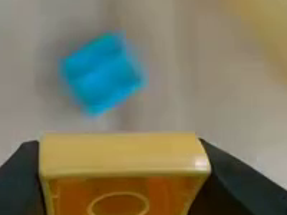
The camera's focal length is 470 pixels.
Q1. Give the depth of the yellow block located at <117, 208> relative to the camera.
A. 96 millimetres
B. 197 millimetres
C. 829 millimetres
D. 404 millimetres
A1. A. 96 millimetres

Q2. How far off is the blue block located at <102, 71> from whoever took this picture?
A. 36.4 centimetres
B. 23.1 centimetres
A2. B. 23.1 centimetres

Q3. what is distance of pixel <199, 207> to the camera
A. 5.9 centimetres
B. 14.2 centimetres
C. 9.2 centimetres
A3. C. 9.2 centimetres

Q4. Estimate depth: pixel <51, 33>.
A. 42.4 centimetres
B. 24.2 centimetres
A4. B. 24.2 centimetres

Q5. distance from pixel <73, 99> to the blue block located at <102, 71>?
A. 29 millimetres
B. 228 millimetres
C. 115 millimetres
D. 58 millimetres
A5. A. 29 millimetres

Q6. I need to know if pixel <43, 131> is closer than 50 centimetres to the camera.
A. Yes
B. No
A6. A. Yes

